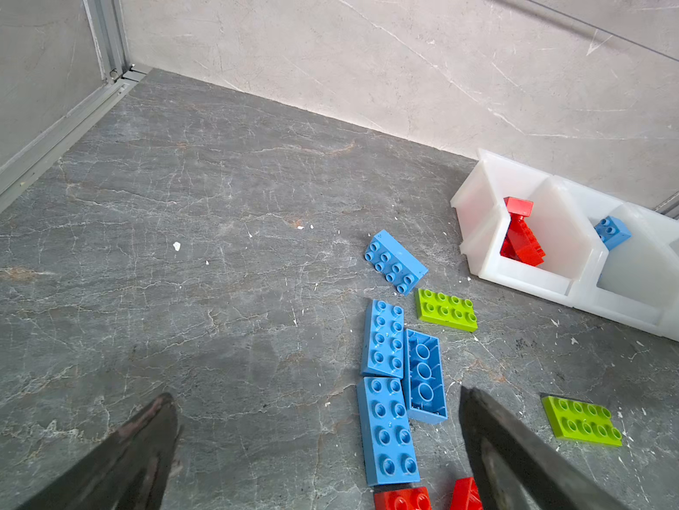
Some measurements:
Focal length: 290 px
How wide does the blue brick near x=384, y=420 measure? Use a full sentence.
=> From the image, the width of the blue brick near x=384, y=420 is estimated at 3.5 centimeters.
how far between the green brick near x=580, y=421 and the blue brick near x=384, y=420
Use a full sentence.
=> The distance of the green brick near x=580, y=421 from the blue brick near x=384, y=420 is about 20.2 centimeters.
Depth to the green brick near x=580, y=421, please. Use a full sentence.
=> The green brick near x=580, y=421 appears at a camera distance of 26.8 centimeters.
